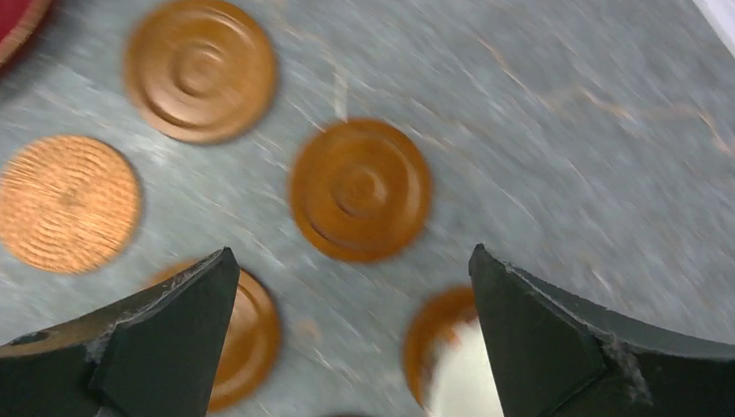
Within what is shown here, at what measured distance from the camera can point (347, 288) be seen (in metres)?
0.330

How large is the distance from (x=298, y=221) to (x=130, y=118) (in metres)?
0.146

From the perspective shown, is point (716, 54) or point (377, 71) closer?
point (377, 71)

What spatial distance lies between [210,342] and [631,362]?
103 mm

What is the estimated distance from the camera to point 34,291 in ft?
0.981

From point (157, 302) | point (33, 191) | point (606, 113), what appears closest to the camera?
point (157, 302)

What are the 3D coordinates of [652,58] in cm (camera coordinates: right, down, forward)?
(24.8, -13.1, 37.7)

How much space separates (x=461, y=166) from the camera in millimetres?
348

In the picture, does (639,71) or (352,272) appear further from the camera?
(639,71)

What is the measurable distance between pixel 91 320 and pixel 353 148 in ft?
0.846

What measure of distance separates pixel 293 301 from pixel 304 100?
0.507 ft

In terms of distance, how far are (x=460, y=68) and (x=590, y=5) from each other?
0.431 feet

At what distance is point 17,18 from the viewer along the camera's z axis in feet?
0.993

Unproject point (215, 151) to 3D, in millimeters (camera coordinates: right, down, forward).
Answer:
(-115, -43, 321)

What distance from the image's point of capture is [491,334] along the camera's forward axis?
0.128 metres

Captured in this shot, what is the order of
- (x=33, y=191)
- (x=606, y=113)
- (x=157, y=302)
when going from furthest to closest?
1. (x=606, y=113)
2. (x=33, y=191)
3. (x=157, y=302)

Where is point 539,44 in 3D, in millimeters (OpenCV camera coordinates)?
(144, -138, 363)

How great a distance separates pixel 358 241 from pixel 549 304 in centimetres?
23.5

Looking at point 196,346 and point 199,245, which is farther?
point 199,245

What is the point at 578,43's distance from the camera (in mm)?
368

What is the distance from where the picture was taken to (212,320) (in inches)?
4.86

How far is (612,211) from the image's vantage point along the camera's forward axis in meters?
0.364

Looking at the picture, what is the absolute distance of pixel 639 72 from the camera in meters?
0.375
